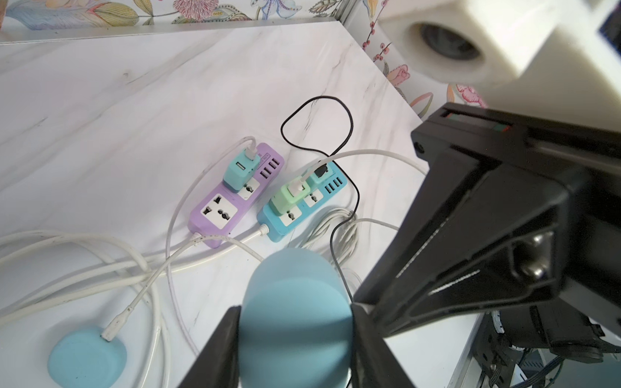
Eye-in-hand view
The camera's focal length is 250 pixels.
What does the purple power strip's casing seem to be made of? It seems to be made of plastic.
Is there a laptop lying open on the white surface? No, there isn't.
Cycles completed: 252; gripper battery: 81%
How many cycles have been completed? 252 cycles have been completed.
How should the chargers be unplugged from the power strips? Grip the body of each charger and pull it straight out, rather than tugging on its cable.
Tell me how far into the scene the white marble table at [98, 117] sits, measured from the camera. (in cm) Roughly 31.7cm
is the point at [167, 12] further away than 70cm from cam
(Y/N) N
